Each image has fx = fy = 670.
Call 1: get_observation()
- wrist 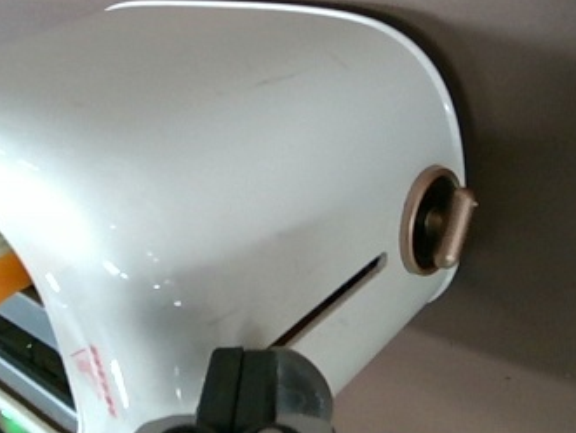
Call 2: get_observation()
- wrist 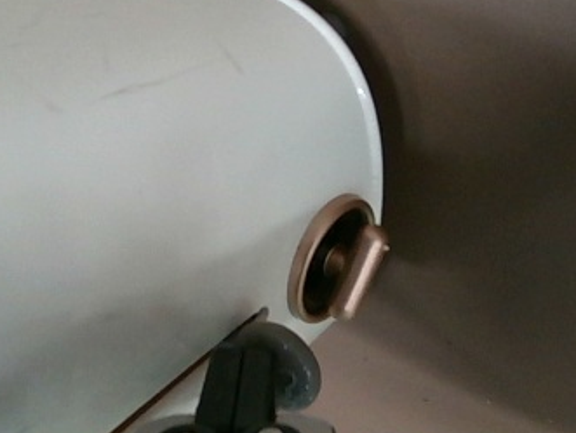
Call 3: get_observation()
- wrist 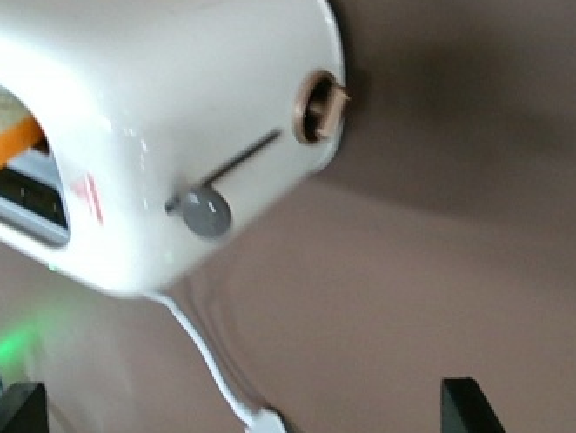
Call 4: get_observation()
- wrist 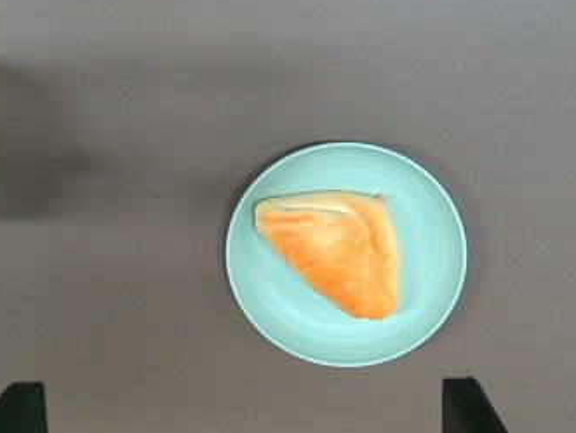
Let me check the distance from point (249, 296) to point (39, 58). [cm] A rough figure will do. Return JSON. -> {"result_cm": 27}
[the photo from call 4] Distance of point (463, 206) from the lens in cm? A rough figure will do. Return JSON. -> {"result_cm": 56}
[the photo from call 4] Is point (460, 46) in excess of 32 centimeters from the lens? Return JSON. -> {"result": true}
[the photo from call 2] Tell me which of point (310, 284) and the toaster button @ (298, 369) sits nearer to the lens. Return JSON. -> {"result": "toaster button @ (298, 369)"}
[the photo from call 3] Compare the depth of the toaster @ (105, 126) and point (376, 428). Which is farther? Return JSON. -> {"result": "point (376, 428)"}
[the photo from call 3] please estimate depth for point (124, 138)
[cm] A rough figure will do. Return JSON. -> {"result_cm": 26}
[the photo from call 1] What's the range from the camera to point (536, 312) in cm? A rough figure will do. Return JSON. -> {"result_cm": 28}
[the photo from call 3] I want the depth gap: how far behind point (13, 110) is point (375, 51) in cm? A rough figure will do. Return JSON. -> {"result_cm": 6}
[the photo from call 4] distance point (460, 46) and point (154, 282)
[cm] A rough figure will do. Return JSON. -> {"result_cm": 33}
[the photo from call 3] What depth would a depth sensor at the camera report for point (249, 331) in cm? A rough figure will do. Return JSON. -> {"result_cm": 56}
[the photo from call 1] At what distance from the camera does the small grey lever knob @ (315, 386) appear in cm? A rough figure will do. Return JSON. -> {"result_cm": 16}
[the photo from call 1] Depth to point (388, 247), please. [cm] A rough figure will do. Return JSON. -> {"result_cm": 22}
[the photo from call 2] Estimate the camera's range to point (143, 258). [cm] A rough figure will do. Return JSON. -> {"result_cm": 15}
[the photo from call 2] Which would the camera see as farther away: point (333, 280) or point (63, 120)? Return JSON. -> {"result": "point (333, 280)"}
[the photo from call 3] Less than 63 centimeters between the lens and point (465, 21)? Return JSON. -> {"result": true}
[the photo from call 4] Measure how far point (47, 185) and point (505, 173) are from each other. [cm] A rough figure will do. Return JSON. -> {"result_cm": 39}
